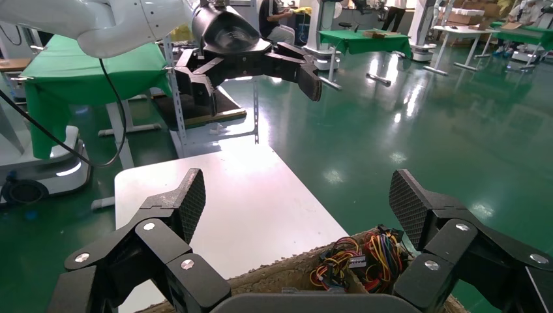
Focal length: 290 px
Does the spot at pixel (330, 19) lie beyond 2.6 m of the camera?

Yes.

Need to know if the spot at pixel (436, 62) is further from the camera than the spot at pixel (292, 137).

Yes.

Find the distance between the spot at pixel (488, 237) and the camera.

Around 0.09 m.

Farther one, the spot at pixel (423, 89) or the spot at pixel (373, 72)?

The spot at pixel (373, 72).

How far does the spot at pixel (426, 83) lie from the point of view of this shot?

Around 3.53 m.

